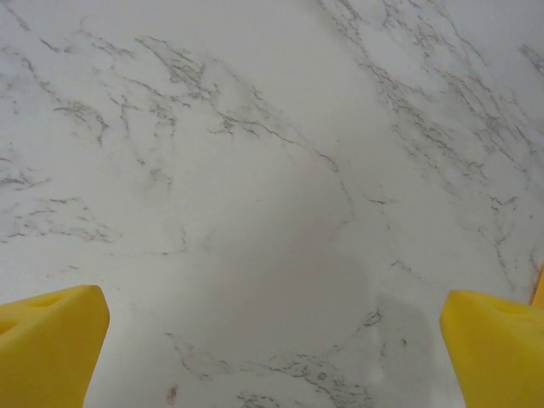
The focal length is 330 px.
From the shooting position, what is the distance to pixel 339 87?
0.702 ft

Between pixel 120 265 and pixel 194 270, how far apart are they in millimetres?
34

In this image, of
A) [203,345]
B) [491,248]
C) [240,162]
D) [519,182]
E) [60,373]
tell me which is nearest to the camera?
[60,373]

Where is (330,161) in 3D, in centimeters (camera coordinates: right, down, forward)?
(3.6, -2.5, 20.3)

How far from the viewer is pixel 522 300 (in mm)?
240

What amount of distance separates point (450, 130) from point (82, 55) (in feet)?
0.788

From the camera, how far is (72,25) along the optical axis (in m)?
0.164

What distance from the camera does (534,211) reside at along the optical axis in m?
0.260

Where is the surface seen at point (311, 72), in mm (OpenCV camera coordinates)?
(26, -82, 209)

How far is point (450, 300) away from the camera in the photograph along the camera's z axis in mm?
90

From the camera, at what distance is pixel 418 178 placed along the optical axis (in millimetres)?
225

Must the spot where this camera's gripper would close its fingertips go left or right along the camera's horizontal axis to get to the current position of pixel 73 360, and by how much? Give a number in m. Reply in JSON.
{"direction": "left", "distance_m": 0.049}

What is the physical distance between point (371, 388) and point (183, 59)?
213mm

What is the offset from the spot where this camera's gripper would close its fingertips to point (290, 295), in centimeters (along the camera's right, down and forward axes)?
(1.0, 2.1, 8.6)

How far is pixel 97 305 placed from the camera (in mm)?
90

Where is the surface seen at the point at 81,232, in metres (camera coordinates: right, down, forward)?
(-0.087, 0.014, 0.151)

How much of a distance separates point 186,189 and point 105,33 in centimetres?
9.0

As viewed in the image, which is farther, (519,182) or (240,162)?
(519,182)

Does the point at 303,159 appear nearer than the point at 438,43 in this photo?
Yes

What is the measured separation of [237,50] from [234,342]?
0.161m

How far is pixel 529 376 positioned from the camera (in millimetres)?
64

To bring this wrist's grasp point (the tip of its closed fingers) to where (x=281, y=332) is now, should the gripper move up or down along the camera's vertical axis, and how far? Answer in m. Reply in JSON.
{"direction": "down", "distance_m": 0.039}

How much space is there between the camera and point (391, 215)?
0.212 m

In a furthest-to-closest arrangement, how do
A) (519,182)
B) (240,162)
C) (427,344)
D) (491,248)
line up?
(519,182) → (491,248) → (427,344) → (240,162)

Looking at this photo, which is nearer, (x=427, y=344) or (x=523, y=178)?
(x=427, y=344)

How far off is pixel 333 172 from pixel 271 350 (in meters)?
0.107

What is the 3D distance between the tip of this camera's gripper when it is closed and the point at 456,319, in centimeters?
4.9
